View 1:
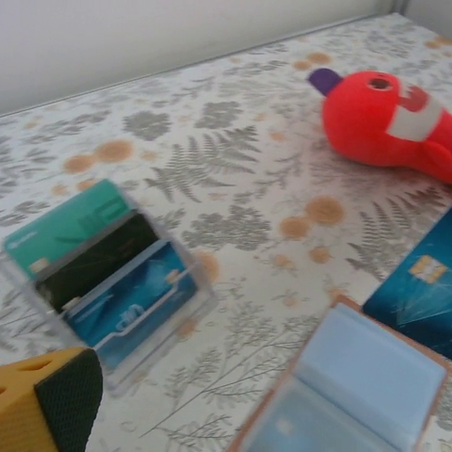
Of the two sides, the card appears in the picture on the left.
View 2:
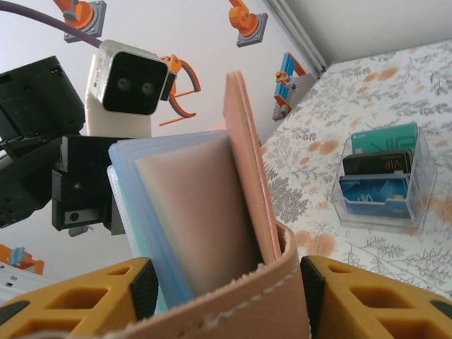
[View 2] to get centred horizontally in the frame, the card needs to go left.
